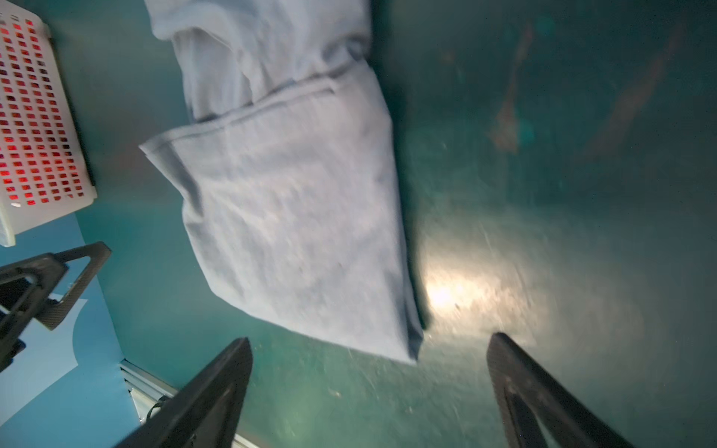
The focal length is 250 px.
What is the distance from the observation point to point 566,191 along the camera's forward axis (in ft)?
0.414

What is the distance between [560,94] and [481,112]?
3.4cm

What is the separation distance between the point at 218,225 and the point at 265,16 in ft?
0.546

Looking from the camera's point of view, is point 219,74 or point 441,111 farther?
point 219,74

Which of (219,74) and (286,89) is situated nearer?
(286,89)

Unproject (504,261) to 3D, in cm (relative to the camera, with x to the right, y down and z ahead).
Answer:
(8.4, 2.6, 14.7)

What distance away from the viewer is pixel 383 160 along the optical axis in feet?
0.516

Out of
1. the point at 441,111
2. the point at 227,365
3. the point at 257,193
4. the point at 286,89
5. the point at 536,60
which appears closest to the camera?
the point at 227,365

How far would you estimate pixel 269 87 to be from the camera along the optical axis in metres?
0.182

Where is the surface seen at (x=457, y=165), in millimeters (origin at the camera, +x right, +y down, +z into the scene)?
(57, -26, 148)

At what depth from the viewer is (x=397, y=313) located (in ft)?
0.537

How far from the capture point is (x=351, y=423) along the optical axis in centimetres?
24.4

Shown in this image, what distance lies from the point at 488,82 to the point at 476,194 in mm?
56

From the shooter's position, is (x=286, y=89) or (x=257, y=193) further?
(x=257, y=193)

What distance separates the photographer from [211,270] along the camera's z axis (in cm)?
25.1

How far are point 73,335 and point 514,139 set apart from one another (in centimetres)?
82.8

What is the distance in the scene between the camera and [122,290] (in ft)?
1.556

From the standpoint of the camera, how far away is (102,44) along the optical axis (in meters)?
0.312

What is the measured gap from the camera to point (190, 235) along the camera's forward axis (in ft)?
0.828

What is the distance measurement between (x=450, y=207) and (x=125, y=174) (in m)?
0.444

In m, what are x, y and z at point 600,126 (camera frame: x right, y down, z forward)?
(0.110, -0.037, 0.115)

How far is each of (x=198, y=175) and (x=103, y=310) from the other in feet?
1.874

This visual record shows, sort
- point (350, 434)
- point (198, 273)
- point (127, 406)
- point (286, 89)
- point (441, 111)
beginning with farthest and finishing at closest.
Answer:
1. point (127, 406)
2. point (198, 273)
3. point (350, 434)
4. point (286, 89)
5. point (441, 111)
